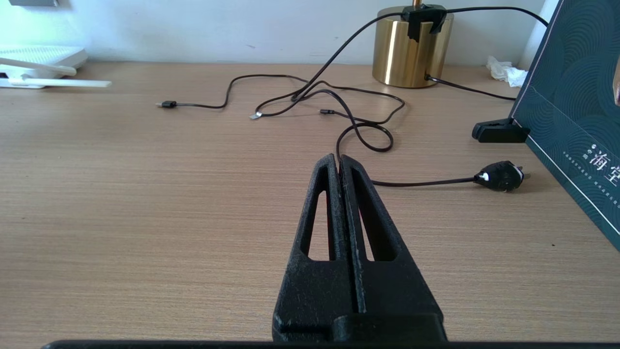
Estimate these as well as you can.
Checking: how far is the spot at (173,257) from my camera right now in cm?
27.8 centimetres
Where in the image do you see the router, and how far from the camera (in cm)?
(43,53), 59.9 centimetres
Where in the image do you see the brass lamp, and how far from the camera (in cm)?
(411,46), 50.1 centimetres
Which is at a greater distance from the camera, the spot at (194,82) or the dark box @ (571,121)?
the spot at (194,82)
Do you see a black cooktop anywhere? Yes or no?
no
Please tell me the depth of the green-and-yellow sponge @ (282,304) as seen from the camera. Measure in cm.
I'd need a view that shows the green-and-yellow sponge, and this one doesn't.
